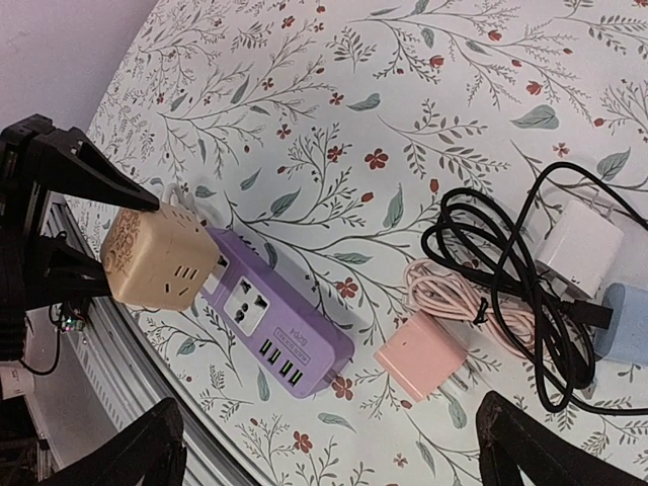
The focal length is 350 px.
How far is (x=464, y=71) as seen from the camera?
0.222 m

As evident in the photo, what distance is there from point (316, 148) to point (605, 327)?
242 millimetres

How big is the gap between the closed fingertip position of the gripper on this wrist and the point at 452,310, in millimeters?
125

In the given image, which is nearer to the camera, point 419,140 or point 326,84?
point 419,140

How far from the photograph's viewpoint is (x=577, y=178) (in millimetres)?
179

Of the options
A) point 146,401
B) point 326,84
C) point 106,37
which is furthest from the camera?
point 106,37

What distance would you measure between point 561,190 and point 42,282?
31.8cm

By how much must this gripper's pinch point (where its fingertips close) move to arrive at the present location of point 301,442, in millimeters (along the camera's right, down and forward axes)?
(-21, 109, 152)

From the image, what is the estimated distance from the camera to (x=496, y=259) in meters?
0.200

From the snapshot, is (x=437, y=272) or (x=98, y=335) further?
(x=98, y=335)

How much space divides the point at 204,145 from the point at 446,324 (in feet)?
0.947

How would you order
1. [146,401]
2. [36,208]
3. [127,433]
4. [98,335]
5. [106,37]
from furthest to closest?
[106,37], [98,335], [146,401], [36,208], [127,433]

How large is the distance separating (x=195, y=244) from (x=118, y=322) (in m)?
0.283

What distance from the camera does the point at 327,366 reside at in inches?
8.30

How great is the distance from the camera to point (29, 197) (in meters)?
0.129

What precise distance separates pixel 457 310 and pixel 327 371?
0.294 feet

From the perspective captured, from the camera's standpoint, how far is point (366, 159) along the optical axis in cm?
25.1

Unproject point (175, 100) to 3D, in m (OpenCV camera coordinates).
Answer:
(-0.188, -0.177, 0.382)

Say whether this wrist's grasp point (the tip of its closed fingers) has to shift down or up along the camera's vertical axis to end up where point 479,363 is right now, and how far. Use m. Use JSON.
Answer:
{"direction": "down", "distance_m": 0.025}

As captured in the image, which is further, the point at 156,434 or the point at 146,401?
the point at 146,401

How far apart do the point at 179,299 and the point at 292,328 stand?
0.255 feet

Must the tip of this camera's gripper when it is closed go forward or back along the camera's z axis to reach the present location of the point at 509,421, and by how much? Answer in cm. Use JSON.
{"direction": "back", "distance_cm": 2.0}

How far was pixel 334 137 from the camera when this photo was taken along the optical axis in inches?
10.48

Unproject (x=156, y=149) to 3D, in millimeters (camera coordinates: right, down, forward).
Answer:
(-210, -114, 385)

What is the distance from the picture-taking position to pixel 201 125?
34.8 cm

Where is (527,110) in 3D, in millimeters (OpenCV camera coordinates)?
(138, -89, 198)

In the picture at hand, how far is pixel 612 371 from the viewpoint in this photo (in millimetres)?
153
